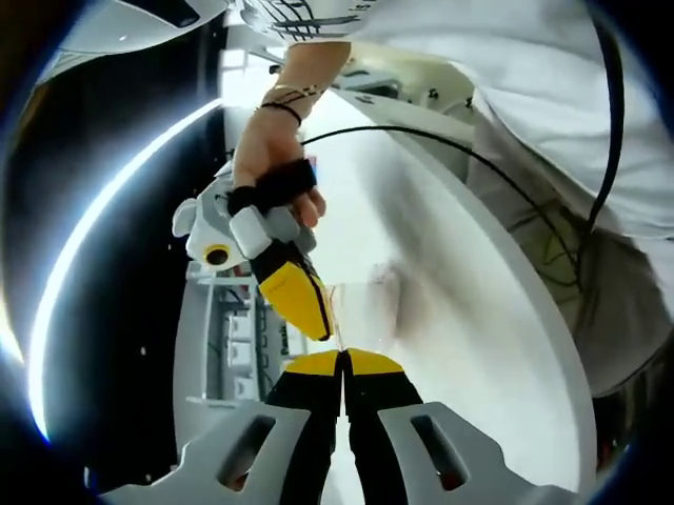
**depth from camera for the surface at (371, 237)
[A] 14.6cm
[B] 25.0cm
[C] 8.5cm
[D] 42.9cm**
[B]

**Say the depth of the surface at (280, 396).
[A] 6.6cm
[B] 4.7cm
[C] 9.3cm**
[A]

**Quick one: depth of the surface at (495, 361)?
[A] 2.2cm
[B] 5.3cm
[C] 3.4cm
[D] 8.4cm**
[D]

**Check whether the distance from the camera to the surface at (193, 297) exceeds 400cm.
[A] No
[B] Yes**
[A]

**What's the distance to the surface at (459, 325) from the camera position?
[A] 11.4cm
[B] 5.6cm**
[A]

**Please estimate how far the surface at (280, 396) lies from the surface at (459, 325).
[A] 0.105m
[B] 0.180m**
[A]

